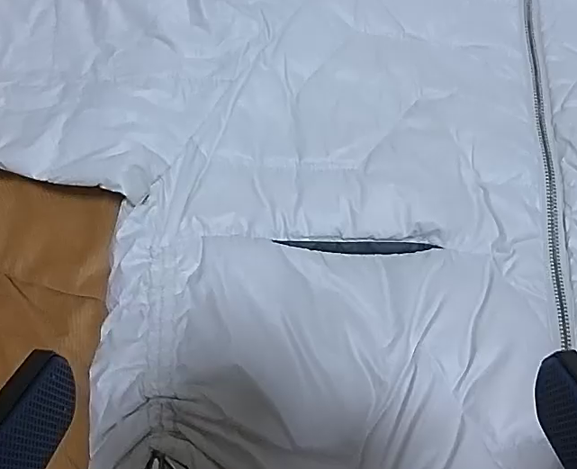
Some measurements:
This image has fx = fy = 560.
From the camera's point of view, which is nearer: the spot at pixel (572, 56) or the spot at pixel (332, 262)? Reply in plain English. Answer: Between the spot at pixel (572, 56) and the spot at pixel (332, 262), the lens is nearest to the spot at pixel (332, 262).
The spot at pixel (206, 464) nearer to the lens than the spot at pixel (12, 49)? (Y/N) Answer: Y.
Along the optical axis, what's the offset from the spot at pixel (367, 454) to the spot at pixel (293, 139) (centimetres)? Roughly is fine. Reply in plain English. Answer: The depth gap between the spot at pixel (367, 454) and the farther spot at pixel (293, 139) is 4 centimeters.
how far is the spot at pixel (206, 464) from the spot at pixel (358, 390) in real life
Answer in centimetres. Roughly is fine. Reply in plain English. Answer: Going straight from the spot at pixel (358, 390) to the spot at pixel (206, 464) covers 4 centimeters.
